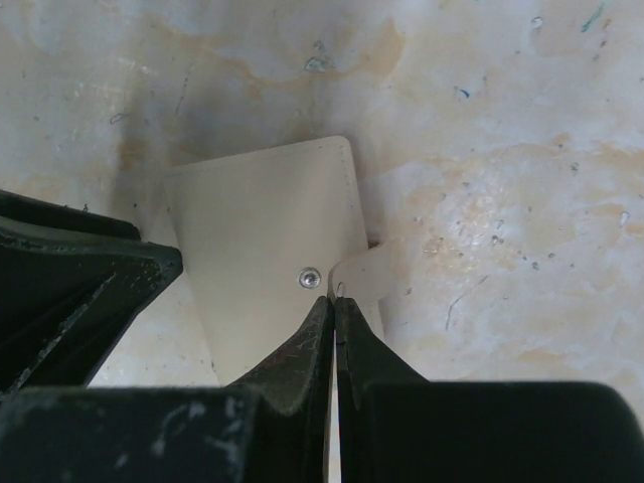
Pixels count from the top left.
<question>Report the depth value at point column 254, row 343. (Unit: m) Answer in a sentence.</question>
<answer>The range from the camera to point column 254, row 343 is 0.190 meters.</answer>
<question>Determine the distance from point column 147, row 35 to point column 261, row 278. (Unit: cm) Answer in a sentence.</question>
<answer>A straight line from point column 147, row 35 to point column 261, row 278 would be 10.6 centimeters long.</answer>
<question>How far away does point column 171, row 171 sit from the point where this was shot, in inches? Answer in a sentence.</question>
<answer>Looking through the camera, point column 171, row 171 is about 7.3 inches away.</answer>
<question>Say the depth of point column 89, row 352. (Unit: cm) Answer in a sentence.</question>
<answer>In this image, the depth of point column 89, row 352 is roughly 15.0 centimeters.</answer>
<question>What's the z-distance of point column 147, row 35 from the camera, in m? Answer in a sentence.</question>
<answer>Relative to the camera, point column 147, row 35 sits at a depth of 0.176 meters.</answer>
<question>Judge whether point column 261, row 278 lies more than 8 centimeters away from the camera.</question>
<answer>yep</answer>
